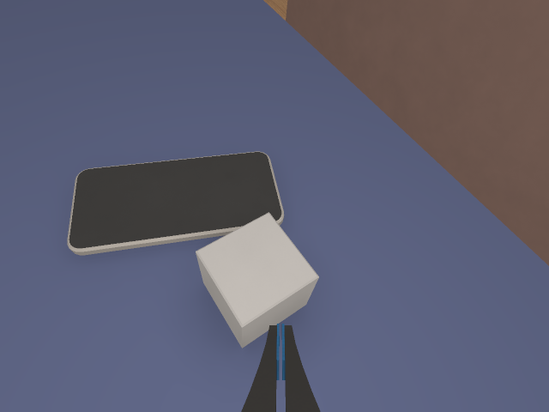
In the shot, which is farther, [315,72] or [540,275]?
[315,72]

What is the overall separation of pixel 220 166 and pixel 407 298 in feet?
0.572

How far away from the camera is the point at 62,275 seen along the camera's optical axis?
0.234m

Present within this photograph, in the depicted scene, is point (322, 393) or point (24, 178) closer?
point (322, 393)

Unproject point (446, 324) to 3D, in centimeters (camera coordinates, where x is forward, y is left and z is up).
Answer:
(23.5, -11.7, -8.1)

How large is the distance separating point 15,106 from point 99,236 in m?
0.178

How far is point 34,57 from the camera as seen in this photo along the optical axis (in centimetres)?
35.9

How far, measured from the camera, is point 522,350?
0.229 m

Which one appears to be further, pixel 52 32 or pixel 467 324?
pixel 52 32

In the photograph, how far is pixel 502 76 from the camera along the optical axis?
0.529m

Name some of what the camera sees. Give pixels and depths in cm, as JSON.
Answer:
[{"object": "phone", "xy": [170, 201], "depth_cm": 26.4}, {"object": "cube", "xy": [256, 277], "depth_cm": 19.0}]

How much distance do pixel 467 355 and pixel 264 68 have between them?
0.321 m

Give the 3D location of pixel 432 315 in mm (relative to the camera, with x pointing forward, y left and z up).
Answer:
(238, -109, -75)

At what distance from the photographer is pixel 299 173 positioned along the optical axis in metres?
0.299

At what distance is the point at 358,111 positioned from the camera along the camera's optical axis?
0.350 m

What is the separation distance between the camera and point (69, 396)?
0.642 feet

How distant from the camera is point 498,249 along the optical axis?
27.1 cm

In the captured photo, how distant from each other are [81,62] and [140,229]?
226 mm
